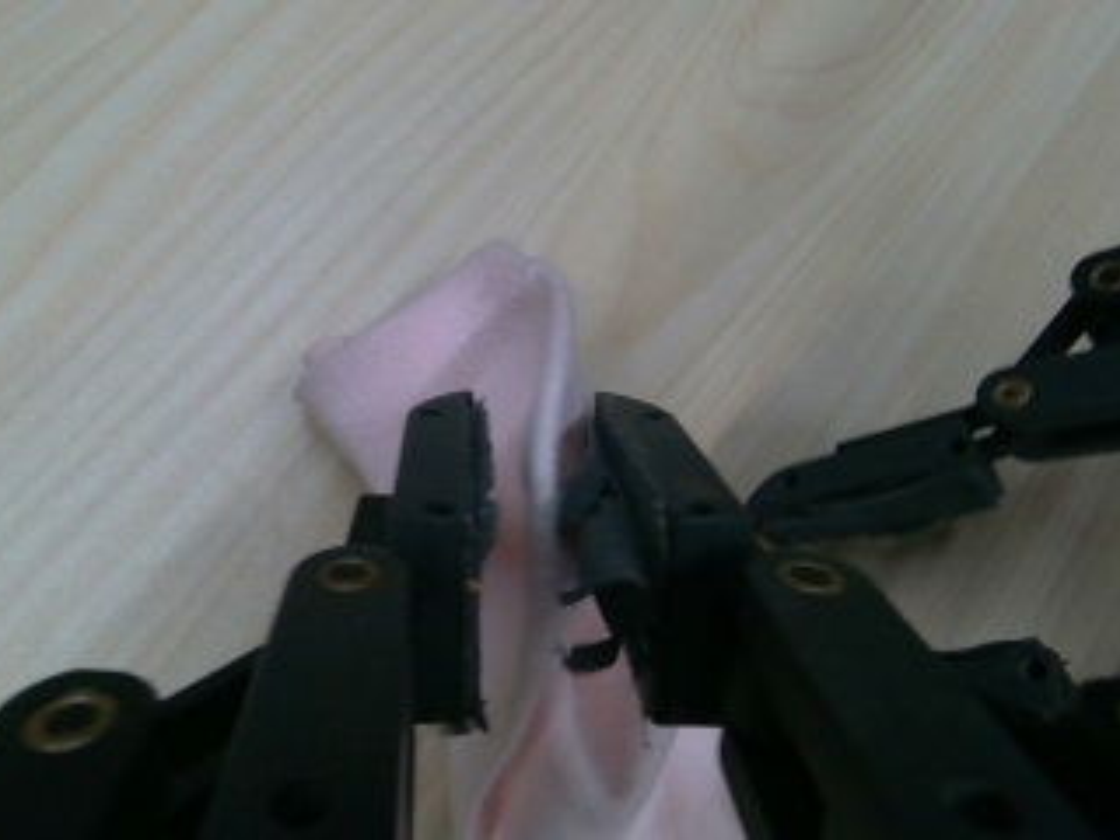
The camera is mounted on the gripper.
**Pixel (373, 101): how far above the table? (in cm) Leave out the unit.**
0.0

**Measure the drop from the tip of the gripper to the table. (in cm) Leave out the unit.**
4.2

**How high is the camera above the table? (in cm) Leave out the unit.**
15.0

